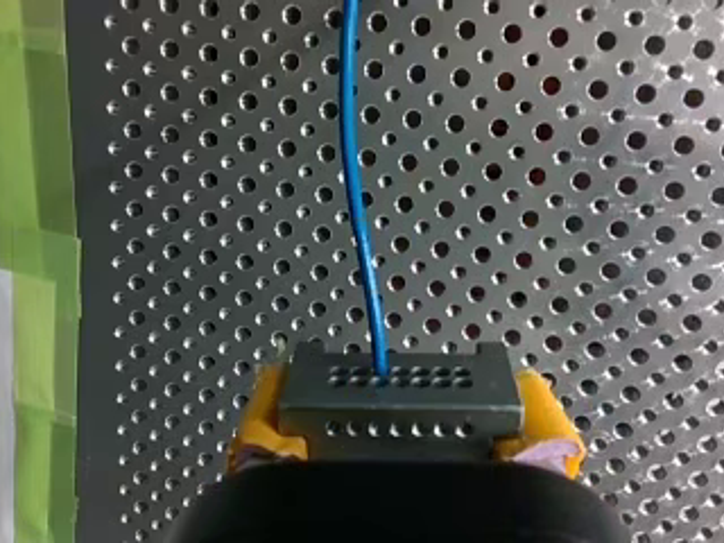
the depth at the spot at pixel (288, 333), in centimeters? -> around 36.0 centimetres
Point to the perforated metal table, then give the depth in centimeters. If it isn't there, say "absent". -> (643, 227), 30.7 centimetres
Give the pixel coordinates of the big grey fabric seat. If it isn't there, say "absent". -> absent
Work out how far the spot at pixel (89, 209) is from the camera's viewpoint. Report lengths in centimeters. -> around 36.6 centimetres
